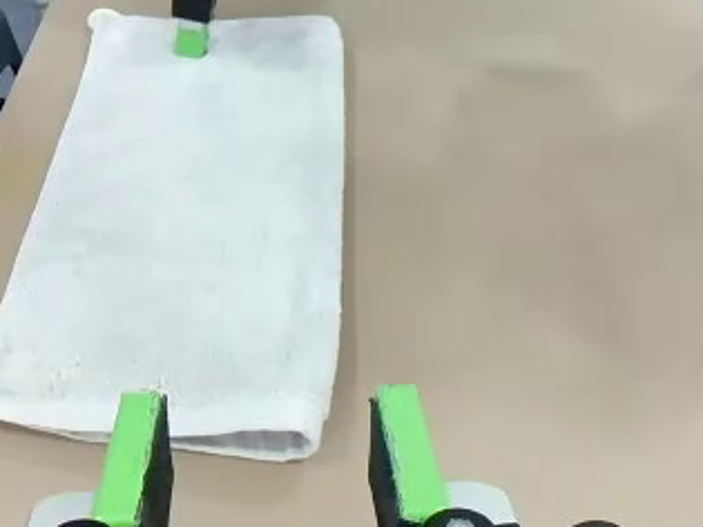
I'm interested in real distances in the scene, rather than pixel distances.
How far off is the spot at <478, 63> from the spot at <99, 454>? No need to be exact.
roughly 40 centimeters
How far off is the spot at <349, 273> from the spot at <170, 110>? No need to be exact.
roughly 18 centimeters
How far off is the spot at <440, 101> from the spot at <634, 237>? No need to be exact.
roughly 17 centimeters
